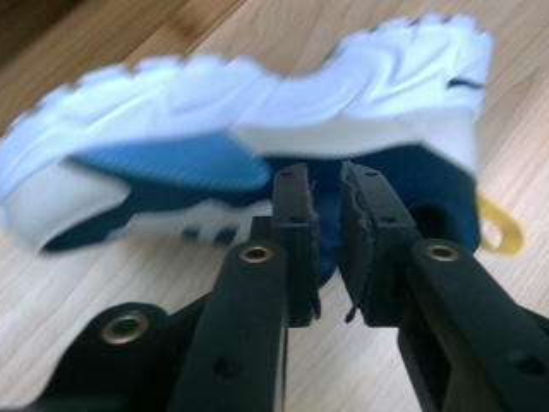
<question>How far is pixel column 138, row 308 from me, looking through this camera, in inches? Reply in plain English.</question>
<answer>About 2.6 inches from the camera.</answer>
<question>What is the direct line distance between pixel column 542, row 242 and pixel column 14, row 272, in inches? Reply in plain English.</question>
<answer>Estimated: 11.8 inches.</answer>
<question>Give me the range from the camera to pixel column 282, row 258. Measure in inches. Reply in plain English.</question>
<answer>The depth is 3.0 inches.</answer>
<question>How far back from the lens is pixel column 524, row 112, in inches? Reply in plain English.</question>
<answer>The camera is 8.9 inches from pixel column 524, row 112.</answer>
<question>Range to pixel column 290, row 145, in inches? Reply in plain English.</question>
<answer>I'd estimate 5.4 inches.</answer>
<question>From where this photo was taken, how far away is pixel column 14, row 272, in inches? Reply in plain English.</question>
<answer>Around 8.4 inches.</answer>
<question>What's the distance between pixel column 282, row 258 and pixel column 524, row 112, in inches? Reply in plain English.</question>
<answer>The distance is about 9.0 inches.</answer>
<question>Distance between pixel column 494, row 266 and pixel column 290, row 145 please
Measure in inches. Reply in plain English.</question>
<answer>I'd say 5.8 inches.</answer>
